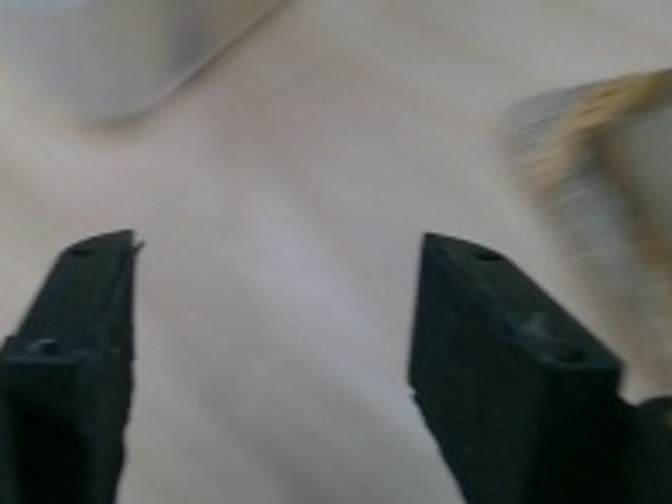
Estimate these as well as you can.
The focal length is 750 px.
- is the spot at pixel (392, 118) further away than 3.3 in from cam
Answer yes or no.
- Yes
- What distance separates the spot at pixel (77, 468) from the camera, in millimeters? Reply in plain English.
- The z-distance from the camera to the spot at pixel (77, 468) is 69 mm.
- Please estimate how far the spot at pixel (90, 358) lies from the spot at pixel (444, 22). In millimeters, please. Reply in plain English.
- The direct distance between the spot at pixel (90, 358) and the spot at pixel (444, 22) works out to 168 mm.
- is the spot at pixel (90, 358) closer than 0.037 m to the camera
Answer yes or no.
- No
